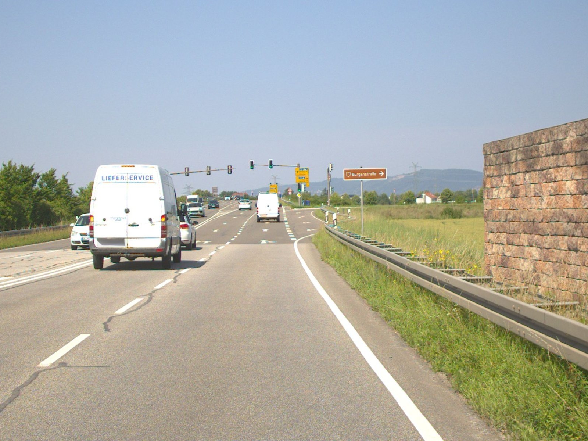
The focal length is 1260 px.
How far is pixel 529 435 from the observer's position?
8.31m

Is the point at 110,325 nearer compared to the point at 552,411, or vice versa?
the point at 552,411

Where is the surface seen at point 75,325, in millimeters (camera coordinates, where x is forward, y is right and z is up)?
(16313, -2840, -1352)

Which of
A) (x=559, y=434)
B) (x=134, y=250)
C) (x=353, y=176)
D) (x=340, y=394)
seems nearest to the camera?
(x=559, y=434)

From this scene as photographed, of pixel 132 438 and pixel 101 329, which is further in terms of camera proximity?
pixel 101 329

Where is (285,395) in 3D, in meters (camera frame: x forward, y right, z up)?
(10.22, -0.07, -1.41)

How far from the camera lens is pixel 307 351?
13.4 m

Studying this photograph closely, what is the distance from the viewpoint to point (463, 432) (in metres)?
8.60

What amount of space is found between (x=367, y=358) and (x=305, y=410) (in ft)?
11.3

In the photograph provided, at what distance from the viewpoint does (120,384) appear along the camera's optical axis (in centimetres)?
1100

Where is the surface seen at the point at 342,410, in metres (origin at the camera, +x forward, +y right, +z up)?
(9.54, 0.36, -1.43)

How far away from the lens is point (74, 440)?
27.1 ft

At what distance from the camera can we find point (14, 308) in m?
19.3

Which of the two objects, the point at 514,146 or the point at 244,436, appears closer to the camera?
the point at 244,436

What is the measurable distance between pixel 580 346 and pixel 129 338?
729 centimetres

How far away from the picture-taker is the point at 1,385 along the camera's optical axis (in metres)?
10.9

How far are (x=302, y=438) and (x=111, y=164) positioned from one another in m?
22.7

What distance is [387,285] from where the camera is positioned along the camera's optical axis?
21912 mm

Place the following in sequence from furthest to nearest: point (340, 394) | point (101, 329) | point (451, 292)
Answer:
point (101, 329), point (451, 292), point (340, 394)

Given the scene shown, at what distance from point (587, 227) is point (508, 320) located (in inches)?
115

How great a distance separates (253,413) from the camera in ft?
30.6

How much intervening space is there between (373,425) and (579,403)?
4.92 feet

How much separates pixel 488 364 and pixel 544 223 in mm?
4542
